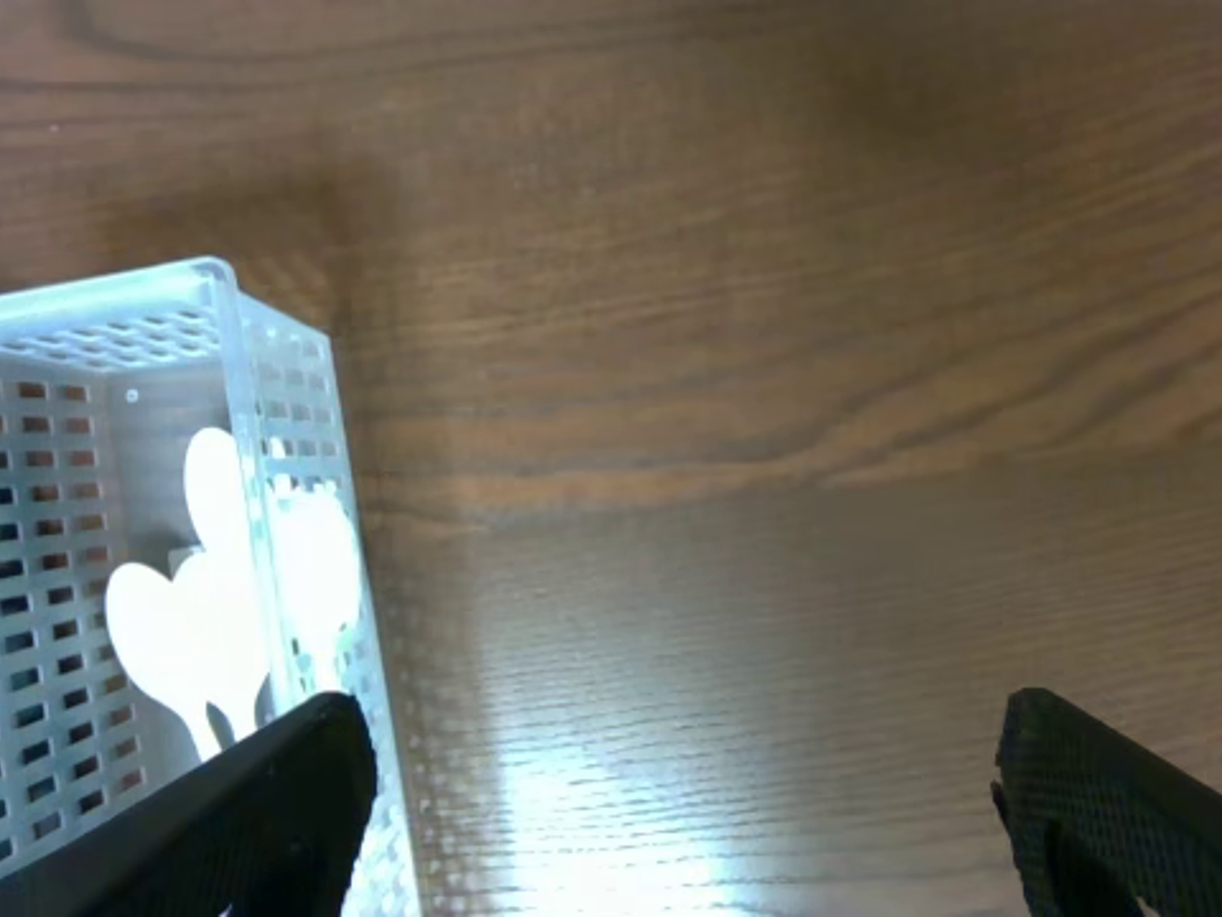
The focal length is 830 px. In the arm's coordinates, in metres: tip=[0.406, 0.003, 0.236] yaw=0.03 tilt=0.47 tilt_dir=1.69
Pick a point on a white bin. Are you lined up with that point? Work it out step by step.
White bin: pixel (52, 385)
Where the gripper would land: (701, 562)
Error right in the picture ≈ -0.259 m
Error up in the picture ≈ 0.070 m
Picture right, in the arm's axes = (cos(yaw), sin(yaw)) = (cos(0.03), sin(0.03)) = (1.000, 0.030)
Picture up, in the arm's axes = (-sin(yaw), cos(yaw)) = (-0.030, 1.000)
Move = error right · picture right + error up · picture up = -0.259 · (1.000, 0.030) + 0.070 · (-0.030, 1.000) = (-0.261, 0.062) m
Goal = tip + move = (0.406, 0.003) + (-0.261, 0.062) = (0.145, 0.065) m
Length of the move = √((-0.261)² + 0.062²) = 0.268 m
Lined up (within 0.02 m)? 0.268 ≥ 0.02, so no
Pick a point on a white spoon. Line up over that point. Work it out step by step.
White spoon: pixel (159, 661)
Where the gripper would land: (701, 562)
Error right in the picture ≈ -0.222 m
Error up in the picture ≈ -0.041 m
Picture right, in the arm's axes = (cos(yaw), sin(yaw)) = (cos(0.03), sin(0.03)) = (1.000, 0.030)
Picture up, in the arm's axes = (-sin(yaw), cos(yaw)) = (-0.030, 1.000)
Move = error right · picture right + error up · picture up = -0.222 · (1.000, 0.030) + (-0.041) · (-0.030, 1.000) = (-0.221, -0.048) m
Goal = tip + move = (0.406, 0.003) + (-0.221, -0.048) = (0.185, -0.045) m
Length of the move = √((-0.221)² + (-0.048)²) = 0.226 m
Lined up before moving (within 0.02 m)? 0.226 ≥ 0.02, so no
